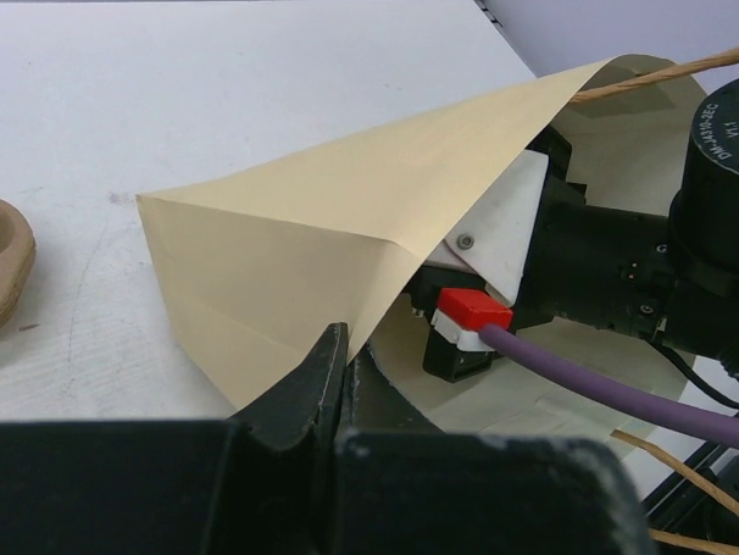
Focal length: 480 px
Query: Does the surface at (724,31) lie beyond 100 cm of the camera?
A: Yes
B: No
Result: B
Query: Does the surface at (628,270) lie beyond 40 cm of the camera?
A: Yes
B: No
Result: B
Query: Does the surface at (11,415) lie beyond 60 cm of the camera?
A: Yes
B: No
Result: B
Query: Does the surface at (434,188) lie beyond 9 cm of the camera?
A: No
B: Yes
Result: B
